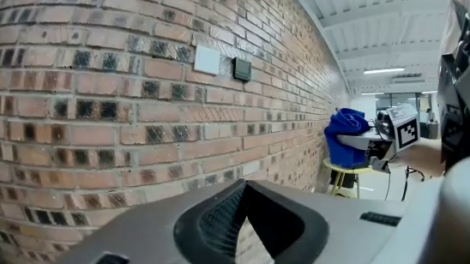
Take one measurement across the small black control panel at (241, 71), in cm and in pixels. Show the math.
Actual size ≈ 9.2 cm
Edge pixels: (241, 59), (241, 81)
Size in the image = 81 - 59 = 22 px
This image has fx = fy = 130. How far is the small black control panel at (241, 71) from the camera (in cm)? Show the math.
Depth = focal length * actual size / size in the image = 130 * 9.2 / 22 = 54.4 cm
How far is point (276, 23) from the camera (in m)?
0.728
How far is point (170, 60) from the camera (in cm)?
34.1
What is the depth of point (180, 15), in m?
0.346
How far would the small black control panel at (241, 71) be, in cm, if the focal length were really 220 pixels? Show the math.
Depth = focal length * actual size / size in the image = 220 * 9.2 / 22 = 92.0 cm
